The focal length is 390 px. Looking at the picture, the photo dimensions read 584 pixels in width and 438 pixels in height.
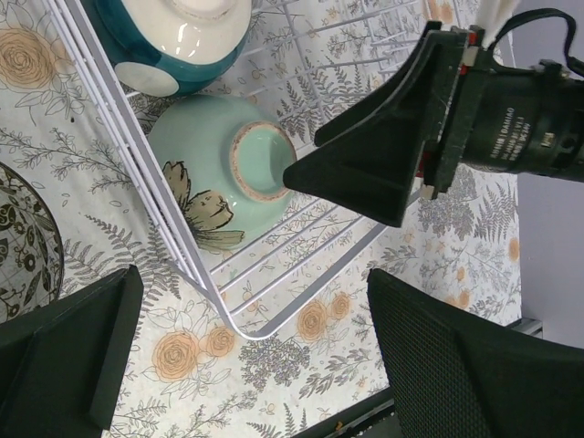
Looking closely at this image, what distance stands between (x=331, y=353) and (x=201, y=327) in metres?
0.161

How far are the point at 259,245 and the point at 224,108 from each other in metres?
0.140

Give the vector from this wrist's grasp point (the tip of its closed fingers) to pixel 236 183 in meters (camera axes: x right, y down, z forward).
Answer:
(-0.019, -0.042, 0.094)

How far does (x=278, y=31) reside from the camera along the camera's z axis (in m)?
0.373

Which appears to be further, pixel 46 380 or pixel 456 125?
pixel 456 125

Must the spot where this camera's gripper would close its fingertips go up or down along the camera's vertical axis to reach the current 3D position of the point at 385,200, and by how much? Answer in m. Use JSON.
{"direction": "up", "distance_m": 0.031}

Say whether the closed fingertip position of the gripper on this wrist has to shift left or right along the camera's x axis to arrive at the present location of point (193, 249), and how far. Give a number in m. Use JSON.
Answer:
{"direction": "left", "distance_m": 0.033}

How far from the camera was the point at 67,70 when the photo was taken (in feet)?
0.836

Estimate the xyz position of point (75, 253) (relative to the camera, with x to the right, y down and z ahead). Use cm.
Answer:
(-15.0, 2.4, 25.8)

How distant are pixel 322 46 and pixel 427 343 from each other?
1.230ft

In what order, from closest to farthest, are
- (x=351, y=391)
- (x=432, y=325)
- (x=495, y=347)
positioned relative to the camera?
1. (x=495, y=347)
2. (x=432, y=325)
3. (x=351, y=391)

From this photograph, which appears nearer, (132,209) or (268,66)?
(132,209)

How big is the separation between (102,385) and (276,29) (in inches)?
13.79

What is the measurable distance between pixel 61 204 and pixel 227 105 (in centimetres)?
13.1

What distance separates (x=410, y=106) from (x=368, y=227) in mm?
257

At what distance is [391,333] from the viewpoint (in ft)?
0.405

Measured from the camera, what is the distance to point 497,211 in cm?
65.7

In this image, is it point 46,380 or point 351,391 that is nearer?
point 46,380

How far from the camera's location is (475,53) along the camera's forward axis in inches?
7.91

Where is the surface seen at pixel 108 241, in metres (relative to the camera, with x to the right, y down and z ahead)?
(-0.133, 0.016, 0.272)

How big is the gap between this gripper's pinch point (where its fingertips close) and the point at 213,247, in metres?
0.139

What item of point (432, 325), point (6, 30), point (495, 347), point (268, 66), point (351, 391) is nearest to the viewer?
point (495, 347)

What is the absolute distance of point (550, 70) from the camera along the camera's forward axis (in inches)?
9.04

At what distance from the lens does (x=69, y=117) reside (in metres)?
0.256

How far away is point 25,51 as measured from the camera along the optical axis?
0.783 ft

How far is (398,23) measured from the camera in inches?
19.40

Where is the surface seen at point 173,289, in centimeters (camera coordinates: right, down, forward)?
(-9.4, 5.6, 30.4)
